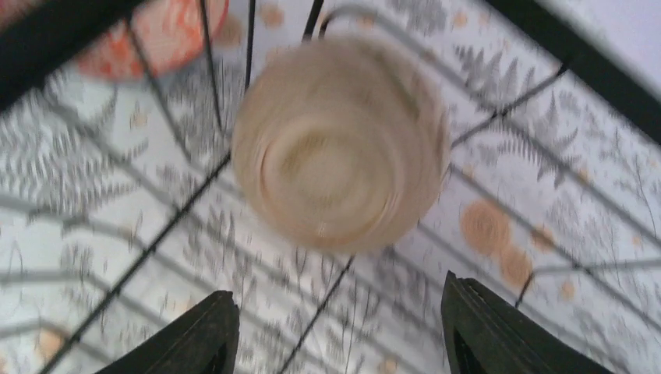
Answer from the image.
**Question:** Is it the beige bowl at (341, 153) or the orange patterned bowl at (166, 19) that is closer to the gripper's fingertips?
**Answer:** beige bowl

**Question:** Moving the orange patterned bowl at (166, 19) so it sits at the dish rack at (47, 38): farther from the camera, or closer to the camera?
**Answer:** closer

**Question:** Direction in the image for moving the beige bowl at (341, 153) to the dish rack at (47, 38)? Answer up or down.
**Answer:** up

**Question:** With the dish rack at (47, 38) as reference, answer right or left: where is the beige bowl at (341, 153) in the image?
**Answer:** right

